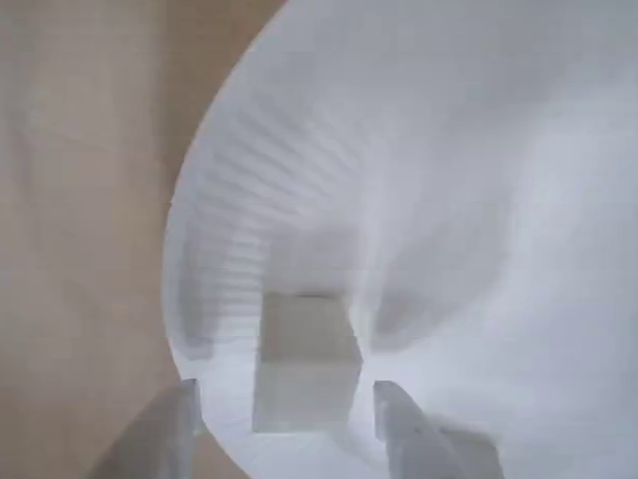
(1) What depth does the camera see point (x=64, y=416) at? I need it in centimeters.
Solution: 11.5 centimeters or so.
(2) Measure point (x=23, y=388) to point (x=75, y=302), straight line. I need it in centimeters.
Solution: Close to 4.6 centimeters.
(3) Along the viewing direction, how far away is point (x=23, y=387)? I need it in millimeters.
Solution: Looks like 109 millimeters.
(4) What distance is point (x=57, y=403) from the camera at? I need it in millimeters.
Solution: 112 millimeters.
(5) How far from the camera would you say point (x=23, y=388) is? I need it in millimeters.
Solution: Close to 109 millimeters.
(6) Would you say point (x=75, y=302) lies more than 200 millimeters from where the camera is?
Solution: no
